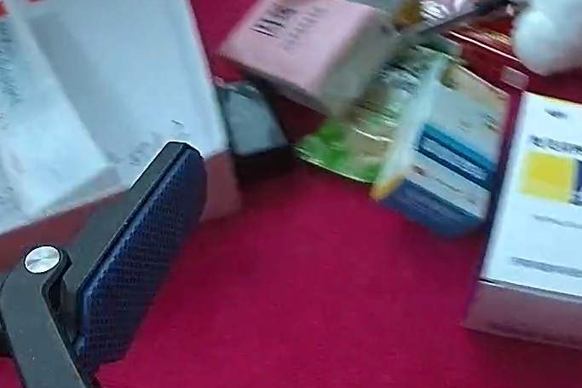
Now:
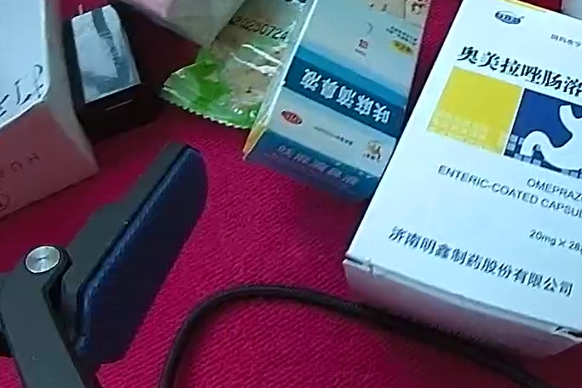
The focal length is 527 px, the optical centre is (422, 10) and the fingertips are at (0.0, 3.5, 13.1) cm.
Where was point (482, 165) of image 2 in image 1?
[557, 211]
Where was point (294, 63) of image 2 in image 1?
[419, 134]
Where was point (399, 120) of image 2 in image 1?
[492, 179]
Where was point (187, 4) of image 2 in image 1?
[331, 86]
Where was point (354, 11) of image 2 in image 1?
[459, 100]
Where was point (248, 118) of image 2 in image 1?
[369, 174]
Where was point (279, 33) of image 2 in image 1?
[390, 112]
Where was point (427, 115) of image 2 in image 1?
[516, 180]
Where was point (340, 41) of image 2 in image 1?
[449, 121]
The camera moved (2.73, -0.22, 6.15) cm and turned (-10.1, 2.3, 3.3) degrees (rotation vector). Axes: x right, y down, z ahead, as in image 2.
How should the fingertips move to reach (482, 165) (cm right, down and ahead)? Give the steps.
In image 1: (557, 211)
Lens distortion: too large to triangulate
Depth by eye ≈ 10.7 cm
Right of the camera ≈ 1.3 cm
Down from the camera ≈ 3.3 cm
From the fingertips = (right, down, depth) − fingertips = (1.3, 3.3, 10.7) − (0.0, 3.5, 13.1) = (1.3, -0.2, -2.4) cm
Would the fingertips close on that exact spot? yes
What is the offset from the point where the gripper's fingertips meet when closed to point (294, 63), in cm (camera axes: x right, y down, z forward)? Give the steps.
In image 1: (419, 134)
Lens distortion: small
Corrected for the turn = (419, 134) rotated by (10.1, -2.3, -3.3) degrees = (402, 40)
Shift in x = 402 − 294 = 108 px
Pixels from centre = 402 − 422 = -20 px
Depth = (focal length × move right − pixels from centre × move ahead) ÷ shift = (527 × 2.73 − (-20) × 6.15) ÷ 108 = (1438.71 − (-123)) ÷ 108 = 1561.71 ÷ 108 = 14.5 cm
Right of the camera = (x − centre x) × depth ÷ focal length = (294 − 422) × 14.5 ÷ 527 = -3.5 cm
Down from the camera = (y − centre y) × depth ÷ focal length = (63 − 10) × 14.5 ÷ 527 = 1.5 cm
From the fingertips = (right, down, depth) − fingertips = (-3.5, 1.5, 14.5) − (0.0, 3.5, 13.1) = (-3.5, -2.0, 1.4) cm
Would the fingertips close on that exact spot? no
